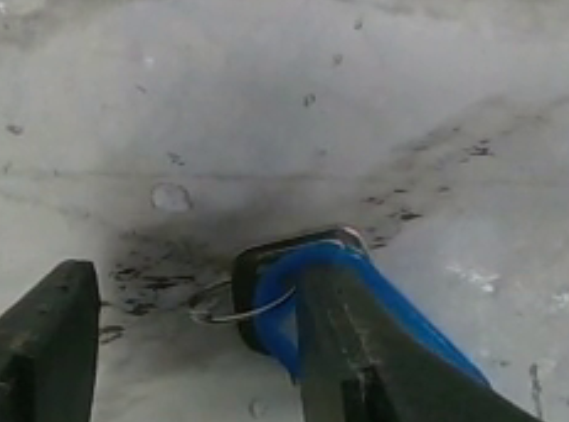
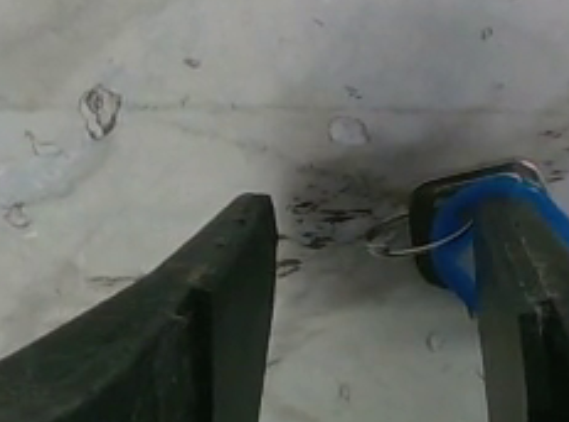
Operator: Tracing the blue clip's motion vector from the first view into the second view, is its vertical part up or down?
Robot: up
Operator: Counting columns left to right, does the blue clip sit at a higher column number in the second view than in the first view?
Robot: yes
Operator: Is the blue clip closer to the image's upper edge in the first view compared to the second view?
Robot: no
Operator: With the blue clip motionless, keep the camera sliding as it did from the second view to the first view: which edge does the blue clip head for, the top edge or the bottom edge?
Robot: the bottom edge
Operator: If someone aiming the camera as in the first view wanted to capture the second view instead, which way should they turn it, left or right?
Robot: left
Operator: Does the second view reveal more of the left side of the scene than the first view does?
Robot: yes
